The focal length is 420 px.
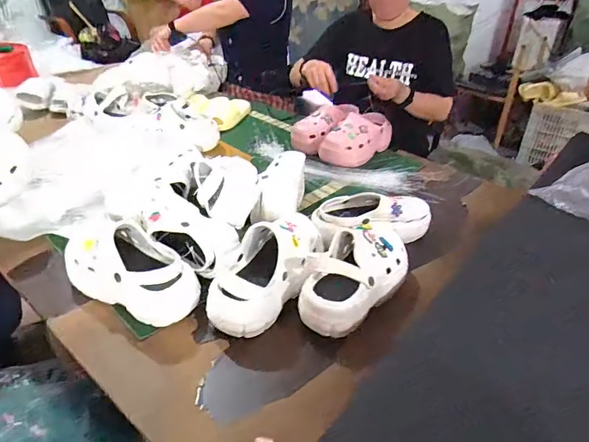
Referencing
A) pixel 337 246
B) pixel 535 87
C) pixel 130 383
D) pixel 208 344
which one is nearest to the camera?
pixel 130 383

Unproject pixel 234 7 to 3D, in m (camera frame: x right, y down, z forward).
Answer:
(-0.222, -0.794, 1.553)

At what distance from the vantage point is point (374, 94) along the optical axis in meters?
1.185

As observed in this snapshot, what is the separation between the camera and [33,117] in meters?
1.293

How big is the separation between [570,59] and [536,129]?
0.403 meters

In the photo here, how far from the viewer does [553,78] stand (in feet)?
7.666

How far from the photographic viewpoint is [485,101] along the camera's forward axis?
262.0cm

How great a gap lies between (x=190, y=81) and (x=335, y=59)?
1.606 ft

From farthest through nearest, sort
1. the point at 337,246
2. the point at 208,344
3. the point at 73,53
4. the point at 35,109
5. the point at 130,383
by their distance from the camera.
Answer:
the point at 73,53, the point at 35,109, the point at 337,246, the point at 208,344, the point at 130,383

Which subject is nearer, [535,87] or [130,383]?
[130,383]

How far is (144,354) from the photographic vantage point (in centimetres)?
60.6

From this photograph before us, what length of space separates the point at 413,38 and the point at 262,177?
745 mm

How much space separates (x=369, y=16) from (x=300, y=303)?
1.024 metres

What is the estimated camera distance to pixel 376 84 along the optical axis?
1151mm

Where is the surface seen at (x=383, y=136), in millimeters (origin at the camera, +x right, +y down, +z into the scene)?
(243, -231, 1136)

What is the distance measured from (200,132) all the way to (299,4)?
1.170 meters

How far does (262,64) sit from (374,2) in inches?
25.05

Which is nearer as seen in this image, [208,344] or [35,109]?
[208,344]

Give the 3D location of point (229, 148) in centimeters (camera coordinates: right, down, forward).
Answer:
(-18.1, -20.3, 117.6)

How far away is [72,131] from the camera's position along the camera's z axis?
1.123 metres

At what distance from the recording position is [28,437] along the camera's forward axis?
0.562 m

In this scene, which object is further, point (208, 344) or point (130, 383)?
point (208, 344)

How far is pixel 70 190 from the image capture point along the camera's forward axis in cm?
89.7
